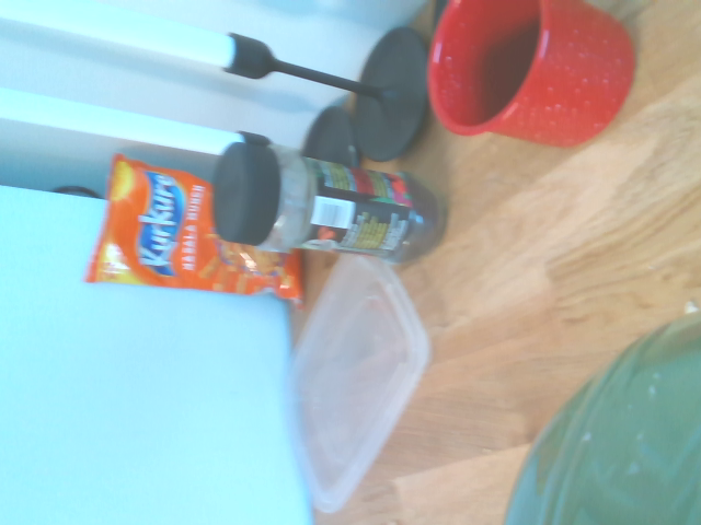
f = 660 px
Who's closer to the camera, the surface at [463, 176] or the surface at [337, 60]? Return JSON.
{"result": "surface at [463, 176]"}
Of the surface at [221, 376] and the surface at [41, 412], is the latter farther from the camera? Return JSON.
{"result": false}
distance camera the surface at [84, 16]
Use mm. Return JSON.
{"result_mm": 471}
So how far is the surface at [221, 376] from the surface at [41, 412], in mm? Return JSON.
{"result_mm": 161}
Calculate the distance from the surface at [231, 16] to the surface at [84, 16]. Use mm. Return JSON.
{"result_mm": 129}
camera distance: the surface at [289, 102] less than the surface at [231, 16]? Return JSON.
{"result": false}
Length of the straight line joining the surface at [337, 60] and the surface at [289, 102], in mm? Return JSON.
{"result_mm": 67}
